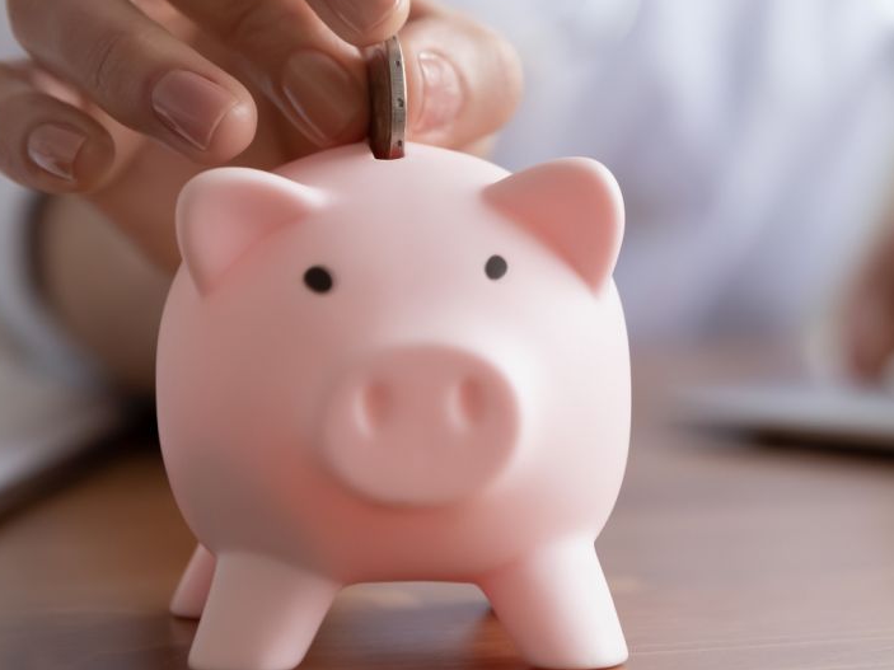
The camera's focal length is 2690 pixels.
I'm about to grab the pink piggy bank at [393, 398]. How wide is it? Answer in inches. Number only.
3.3
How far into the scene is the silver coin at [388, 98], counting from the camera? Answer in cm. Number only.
48.1
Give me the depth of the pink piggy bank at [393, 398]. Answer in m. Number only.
0.457
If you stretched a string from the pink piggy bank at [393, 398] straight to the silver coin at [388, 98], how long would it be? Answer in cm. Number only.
5.7
